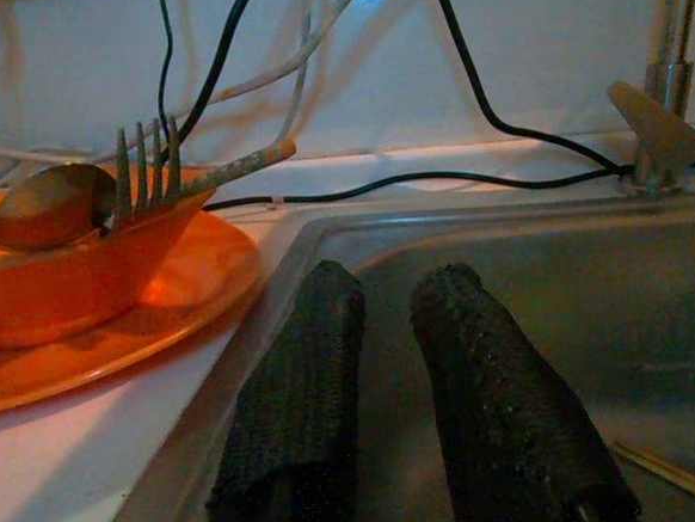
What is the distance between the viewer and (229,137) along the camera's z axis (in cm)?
41.3

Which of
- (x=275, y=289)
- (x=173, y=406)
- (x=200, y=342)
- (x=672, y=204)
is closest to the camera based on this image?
(x=173, y=406)

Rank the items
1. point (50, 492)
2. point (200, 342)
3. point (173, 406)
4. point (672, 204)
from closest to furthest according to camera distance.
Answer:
point (50, 492)
point (173, 406)
point (200, 342)
point (672, 204)

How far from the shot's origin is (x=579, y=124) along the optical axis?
1.197 ft

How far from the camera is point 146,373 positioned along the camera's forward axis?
0.679 feet

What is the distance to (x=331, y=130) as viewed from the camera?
0.403 meters

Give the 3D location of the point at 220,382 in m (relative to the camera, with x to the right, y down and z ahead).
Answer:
(-0.051, 0.049, 0.194)

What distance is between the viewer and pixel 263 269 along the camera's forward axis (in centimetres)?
29.8

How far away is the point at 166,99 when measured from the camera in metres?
0.393

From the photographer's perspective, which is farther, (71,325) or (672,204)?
(672,204)

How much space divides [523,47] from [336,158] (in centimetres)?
17.0

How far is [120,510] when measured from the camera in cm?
14.0

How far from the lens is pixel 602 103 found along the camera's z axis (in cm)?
35.5

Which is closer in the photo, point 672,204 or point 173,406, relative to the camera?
point 173,406

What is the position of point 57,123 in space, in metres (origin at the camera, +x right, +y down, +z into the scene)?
(-0.257, -0.122, 0.425)

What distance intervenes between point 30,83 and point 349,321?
459 mm

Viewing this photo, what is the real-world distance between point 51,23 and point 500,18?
1.161 feet

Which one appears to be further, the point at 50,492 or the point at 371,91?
the point at 371,91

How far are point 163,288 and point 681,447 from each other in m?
0.361

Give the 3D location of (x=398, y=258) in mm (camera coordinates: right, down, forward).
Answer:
(33, -2, 308)

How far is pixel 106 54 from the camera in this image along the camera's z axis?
388 millimetres

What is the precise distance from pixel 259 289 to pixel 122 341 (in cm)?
7.5

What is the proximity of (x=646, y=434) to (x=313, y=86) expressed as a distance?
365 mm
